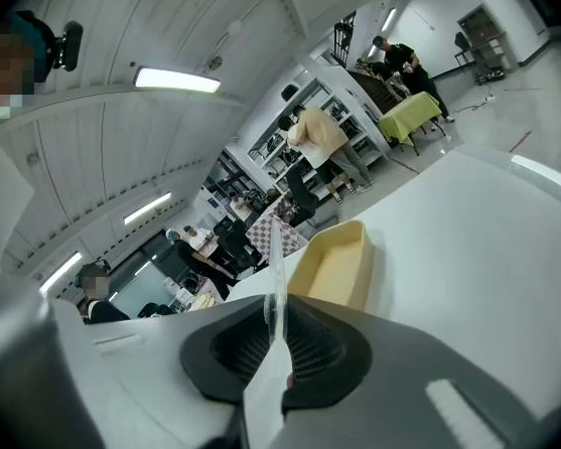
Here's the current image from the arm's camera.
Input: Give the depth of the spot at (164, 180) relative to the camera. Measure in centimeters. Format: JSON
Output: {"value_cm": 292.1}
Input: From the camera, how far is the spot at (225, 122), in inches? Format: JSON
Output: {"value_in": 127.1}
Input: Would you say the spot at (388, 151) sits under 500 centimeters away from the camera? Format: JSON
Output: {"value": true}
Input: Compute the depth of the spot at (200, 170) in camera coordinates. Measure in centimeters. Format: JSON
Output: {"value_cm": 411.4}
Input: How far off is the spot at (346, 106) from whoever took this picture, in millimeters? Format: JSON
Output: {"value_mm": 2211}
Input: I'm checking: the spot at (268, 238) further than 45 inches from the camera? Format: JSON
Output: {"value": true}
